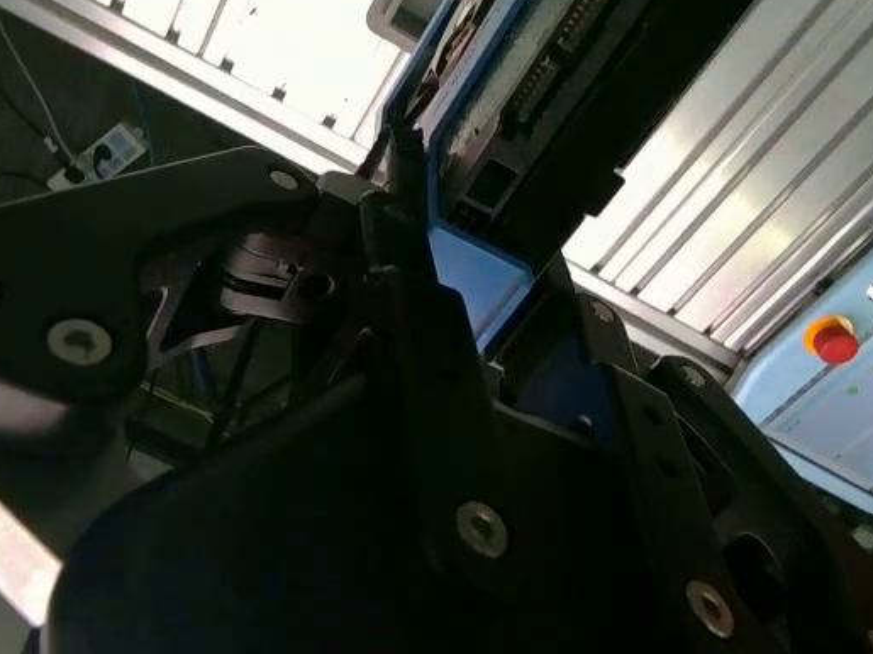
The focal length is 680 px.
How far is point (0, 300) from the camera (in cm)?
6.6
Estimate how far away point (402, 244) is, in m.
0.107
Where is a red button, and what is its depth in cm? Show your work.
Pixel: (834, 344)
Edges: (820, 330), (850, 360)
Apparent size = √((850 - 820)² + (360 - 330)²) = 42 px
Actual size ≈ 3.1 cm
Depth = focal length × actual size / apparent size = 680 × 3.1 / 42 = 50.2 cm
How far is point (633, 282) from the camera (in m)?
0.544
